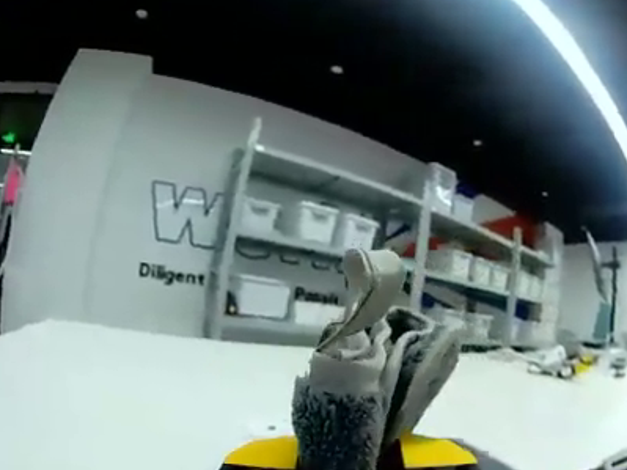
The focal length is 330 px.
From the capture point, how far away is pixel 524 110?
246.9cm

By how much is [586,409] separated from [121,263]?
8.818ft

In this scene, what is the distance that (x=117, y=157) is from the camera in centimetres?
227.3

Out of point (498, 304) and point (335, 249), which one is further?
point (498, 304)

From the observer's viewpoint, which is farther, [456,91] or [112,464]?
[456,91]

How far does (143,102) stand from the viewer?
2.400 meters

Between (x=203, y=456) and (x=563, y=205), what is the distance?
17.208ft

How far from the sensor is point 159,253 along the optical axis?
7.748 ft

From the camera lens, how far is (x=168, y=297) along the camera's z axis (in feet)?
7.724

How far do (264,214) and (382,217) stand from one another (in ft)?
4.512

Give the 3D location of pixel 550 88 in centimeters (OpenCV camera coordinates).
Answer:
(193.0, -134.2, 210.4)

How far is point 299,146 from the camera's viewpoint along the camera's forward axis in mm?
3010

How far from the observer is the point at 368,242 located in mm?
2391

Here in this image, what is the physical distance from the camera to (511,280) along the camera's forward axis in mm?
3221

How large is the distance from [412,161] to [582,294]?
3.754 metres

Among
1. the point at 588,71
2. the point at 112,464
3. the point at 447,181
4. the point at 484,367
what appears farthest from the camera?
the point at 447,181

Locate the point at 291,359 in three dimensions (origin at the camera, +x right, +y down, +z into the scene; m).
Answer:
(-0.059, 0.307, 0.791)

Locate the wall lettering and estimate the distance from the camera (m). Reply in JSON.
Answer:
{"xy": [178, 277], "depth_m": 2.410}
